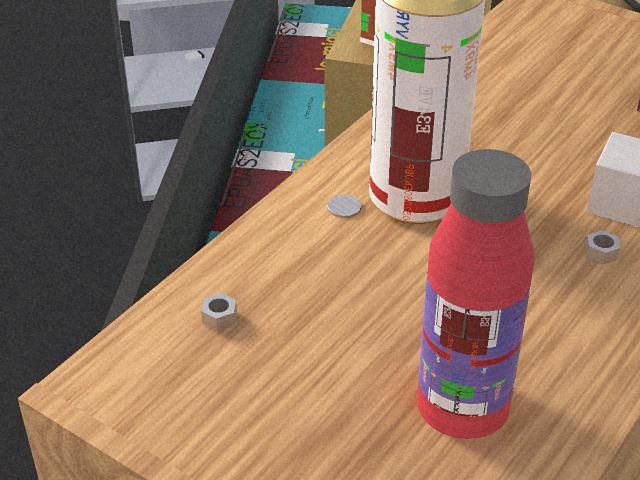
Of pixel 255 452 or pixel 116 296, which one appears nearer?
pixel 255 452

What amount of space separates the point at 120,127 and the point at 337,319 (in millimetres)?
2331

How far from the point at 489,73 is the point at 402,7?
214 millimetres

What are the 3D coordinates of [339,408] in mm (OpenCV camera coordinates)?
(9, 77, 508)

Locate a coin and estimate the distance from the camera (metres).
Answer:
(344, 206), 0.618 metres

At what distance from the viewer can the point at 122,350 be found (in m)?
0.537

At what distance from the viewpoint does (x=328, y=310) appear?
558 mm

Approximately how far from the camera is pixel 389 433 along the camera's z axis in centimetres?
49.7

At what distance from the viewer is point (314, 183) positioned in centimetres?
63.8

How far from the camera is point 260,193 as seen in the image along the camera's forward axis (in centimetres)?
144.5

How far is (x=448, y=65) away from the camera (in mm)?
542

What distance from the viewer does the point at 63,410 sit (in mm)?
507

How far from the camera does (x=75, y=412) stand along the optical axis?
50.6 cm

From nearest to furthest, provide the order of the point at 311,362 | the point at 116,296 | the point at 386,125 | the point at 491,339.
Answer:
the point at 491,339 → the point at 311,362 → the point at 386,125 → the point at 116,296

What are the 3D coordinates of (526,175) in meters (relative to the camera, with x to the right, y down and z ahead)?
(0.079, -0.025, 0.424)

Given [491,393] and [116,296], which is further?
[116,296]

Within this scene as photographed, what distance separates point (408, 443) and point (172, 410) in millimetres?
108

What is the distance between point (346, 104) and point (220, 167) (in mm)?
547
